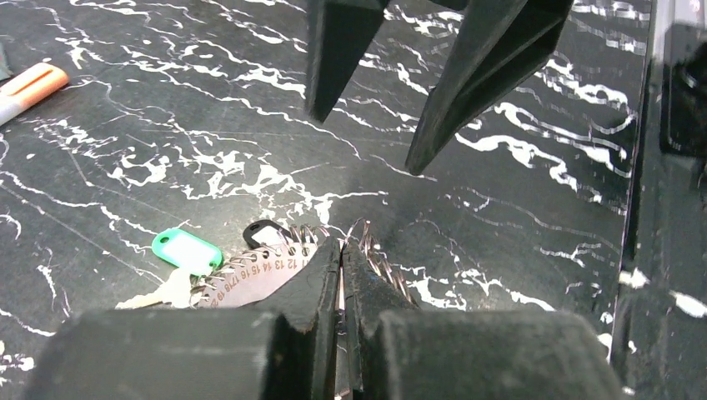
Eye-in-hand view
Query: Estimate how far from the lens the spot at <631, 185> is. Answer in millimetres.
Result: I'd say 267 mm.
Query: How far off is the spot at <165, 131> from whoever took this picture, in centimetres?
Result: Roughly 28.8 cm from the viewpoint.
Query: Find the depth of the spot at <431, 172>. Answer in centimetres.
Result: 27.0 cm or so.
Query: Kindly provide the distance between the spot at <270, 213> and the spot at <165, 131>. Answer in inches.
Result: Approximately 4.8 in.
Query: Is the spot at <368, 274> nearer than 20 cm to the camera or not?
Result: yes
